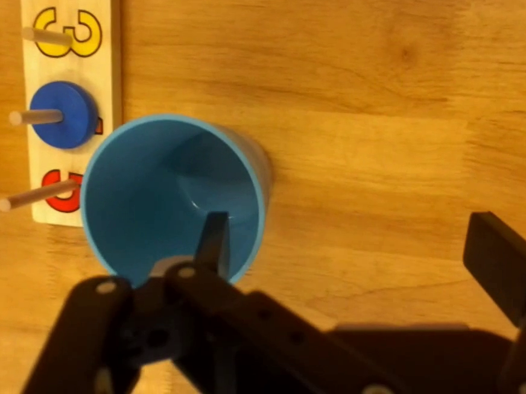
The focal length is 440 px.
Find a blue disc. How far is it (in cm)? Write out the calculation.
Location: (62, 96)
Edge pixels: (63, 81), (63, 148)
Apparent size = 148 - 81 = 67 px
Real size ≈ 3.7 cm
Depth = focal length * real size / apparent size = 440 * 3.7 / 67 = 24.3 cm
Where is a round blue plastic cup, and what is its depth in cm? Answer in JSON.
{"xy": [177, 170], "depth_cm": 25.4}
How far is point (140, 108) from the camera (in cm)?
25.9
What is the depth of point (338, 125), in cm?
24.2
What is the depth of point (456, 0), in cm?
22.1
